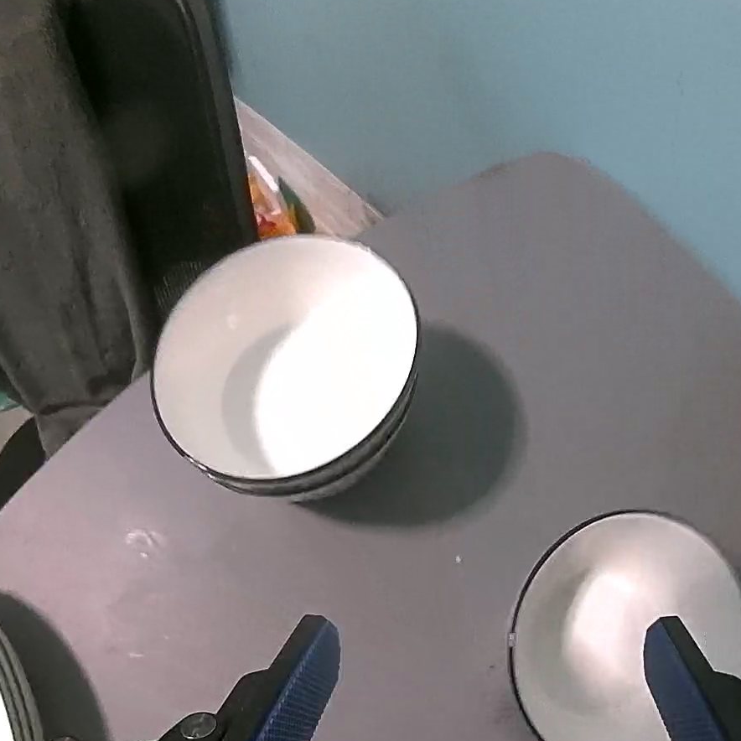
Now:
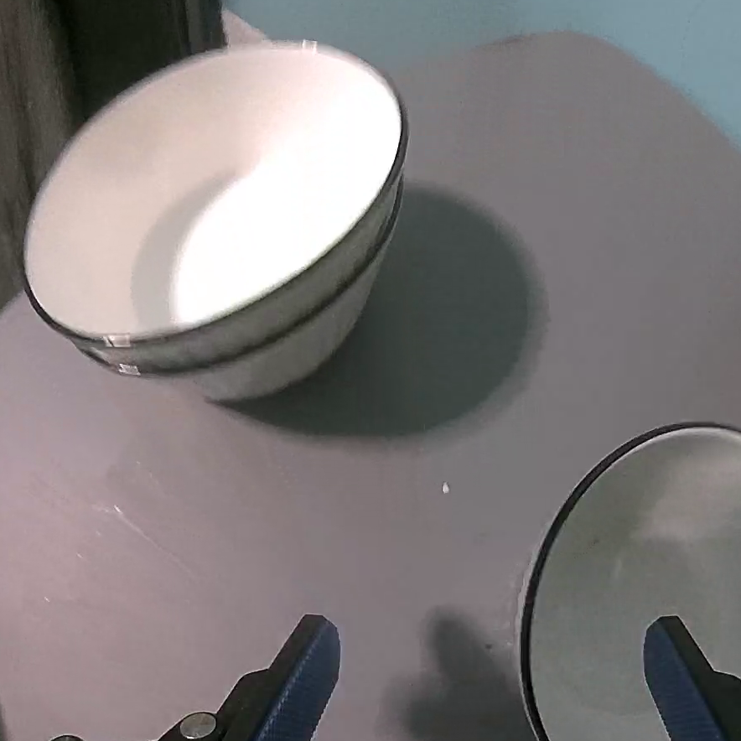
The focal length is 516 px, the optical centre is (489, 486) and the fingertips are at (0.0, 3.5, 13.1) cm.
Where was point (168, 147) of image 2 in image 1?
[235, 313]
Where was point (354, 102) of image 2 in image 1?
[374, 286]
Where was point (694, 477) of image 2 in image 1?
[633, 545]
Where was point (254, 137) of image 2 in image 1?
[300, 299]
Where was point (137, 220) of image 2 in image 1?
[220, 363]
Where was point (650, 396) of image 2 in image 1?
[610, 481]
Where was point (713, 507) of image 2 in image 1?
[651, 571]
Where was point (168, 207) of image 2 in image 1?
[241, 353]
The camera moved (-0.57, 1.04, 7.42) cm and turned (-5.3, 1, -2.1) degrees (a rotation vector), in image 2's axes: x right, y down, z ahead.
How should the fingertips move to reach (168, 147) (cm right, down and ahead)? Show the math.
In image 1: (235, 313)
Lens distortion: too large to triangulate
Depth ≈ 11.9 cm
Right of the camera ≈ -10.8 cm
Down from the camera ≈ -11.3 cm
From the fingertips = (right, down, depth) - fingertips = (-10.8, -11.3, 11.9) - (0.0, 3.5, 13.1) = (-10.8, -14.8, -1.2) cm
Would closing now pinch that exact spot? no
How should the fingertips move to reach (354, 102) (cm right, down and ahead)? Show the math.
In image 1: (374, 286)
Lens distortion: too large to triangulate
Depth ≈ 12.1 cm
Right of the camera ≈ -4.1 cm
Down from the camera ≈ -11.7 cm
From the fingertips = (right, down, depth) - fingertips = (-4.1, -11.7, 12.1) - (0.0, 3.5, 13.1) = (-4.1, -15.2, -1.0) cm
Would closing now pinch that exact spot? no
